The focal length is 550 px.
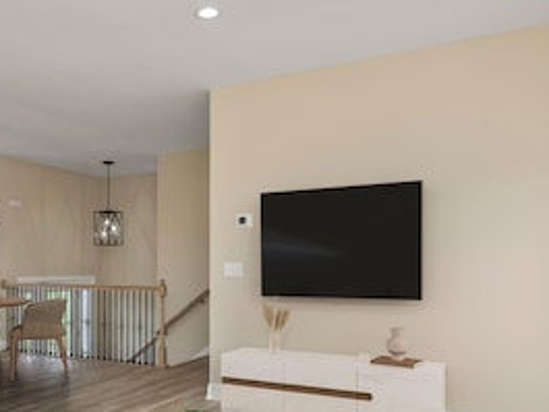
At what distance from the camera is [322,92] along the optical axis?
478 cm

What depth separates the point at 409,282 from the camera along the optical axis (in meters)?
4.27

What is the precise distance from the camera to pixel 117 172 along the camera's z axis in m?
9.18

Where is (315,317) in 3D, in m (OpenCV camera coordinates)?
(0.30, 0.93, 4.58)

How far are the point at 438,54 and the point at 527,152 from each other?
3.08ft

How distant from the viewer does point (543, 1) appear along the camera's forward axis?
3.92 m

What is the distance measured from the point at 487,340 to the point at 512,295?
35cm

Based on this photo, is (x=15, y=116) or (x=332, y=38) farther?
(x=15, y=116)

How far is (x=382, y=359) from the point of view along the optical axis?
4.04m

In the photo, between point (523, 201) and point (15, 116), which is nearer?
point (523, 201)

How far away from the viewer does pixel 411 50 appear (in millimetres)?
4534

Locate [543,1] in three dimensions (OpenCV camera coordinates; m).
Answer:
(1.56, -1.20, 3.92)

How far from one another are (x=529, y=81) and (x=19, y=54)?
362 cm

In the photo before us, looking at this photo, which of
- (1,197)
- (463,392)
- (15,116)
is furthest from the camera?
(1,197)

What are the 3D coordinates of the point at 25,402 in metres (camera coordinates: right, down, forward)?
(-2.19, 1.73, 4.39)

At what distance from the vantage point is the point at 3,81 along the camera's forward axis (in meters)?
4.64

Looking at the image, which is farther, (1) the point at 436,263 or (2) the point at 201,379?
(2) the point at 201,379

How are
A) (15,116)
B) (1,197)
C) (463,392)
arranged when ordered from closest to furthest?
(463,392)
(15,116)
(1,197)

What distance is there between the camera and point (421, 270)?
4.30m

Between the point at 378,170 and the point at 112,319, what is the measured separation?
4769mm

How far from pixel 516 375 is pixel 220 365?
2169 mm

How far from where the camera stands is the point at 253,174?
16.2ft

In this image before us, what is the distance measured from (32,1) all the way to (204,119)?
9.59ft
